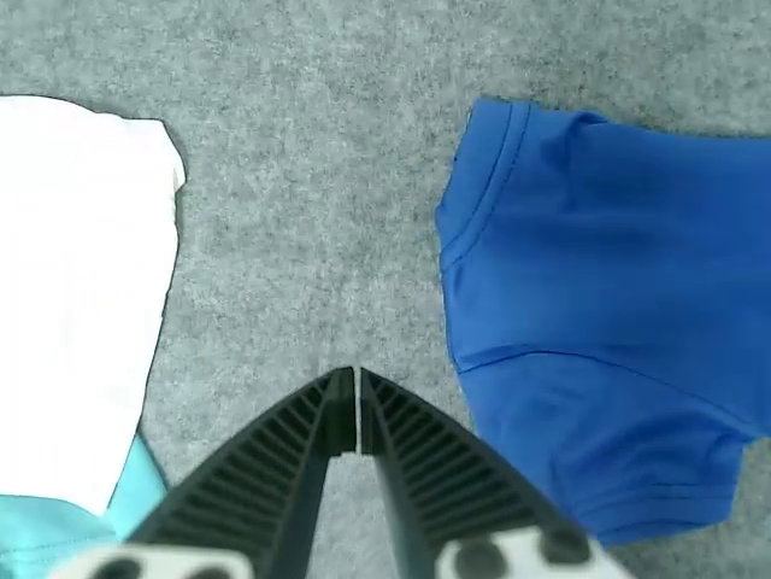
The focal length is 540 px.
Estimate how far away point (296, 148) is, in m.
0.269
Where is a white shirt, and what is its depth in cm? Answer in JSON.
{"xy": [72, 278], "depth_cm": 26.2}
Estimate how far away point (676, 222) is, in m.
0.248
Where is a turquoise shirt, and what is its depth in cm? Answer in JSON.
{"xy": [36, 537], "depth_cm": 26.5}
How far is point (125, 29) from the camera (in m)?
0.273
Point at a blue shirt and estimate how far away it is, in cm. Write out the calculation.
Position in the image: (602, 302)
Endpoints: (603, 117), (603, 542)
Apparent size = 542 − 117 = 425 px
Physical size ≈ 19.7 cm
Distance = focal length × physical size ÷ apparent size = 540 × 19.7 ÷ 425 = 25.0 cm
